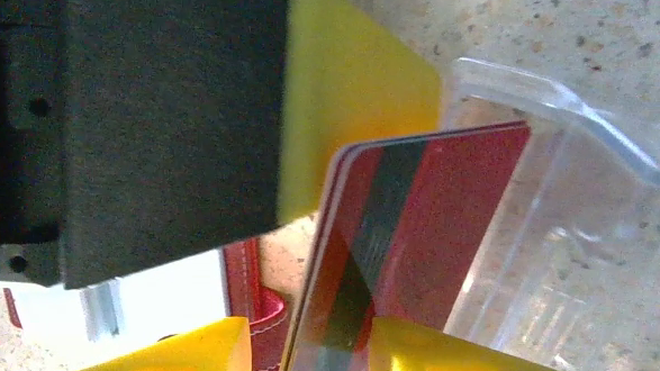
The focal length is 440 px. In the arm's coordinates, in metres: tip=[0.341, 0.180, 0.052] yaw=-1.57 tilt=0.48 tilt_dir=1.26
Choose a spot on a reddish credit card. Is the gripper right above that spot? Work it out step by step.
Reddish credit card: pixel (408, 202)
Where the gripper would land: (308, 337)
Offset right in the image ≈ 0.019 m
Offset up in the image ≈ 0.034 m
Image right, in the arm's axes = (cos(yaw), sin(yaw)) = (cos(-1.57), sin(-1.57)) = (0.001, -1.000)
Image up, in the arm's axes = (-sin(yaw), cos(yaw)) = (1.000, 0.001)
Move = offset right * image right + offset up * image up = 0.019 * (0.001, -1.000) + 0.034 * (1.000, 0.001) = (0.034, -0.019) m
Target = tip + move = (0.341, 0.180) + (0.034, -0.019) = (0.375, 0.161) m
Distance to move = sqrt(0.034^2 + (-0.019)^2) = 0.039 m
Lined up (within 0.02 m)? 0.039 >= 0.02, so no
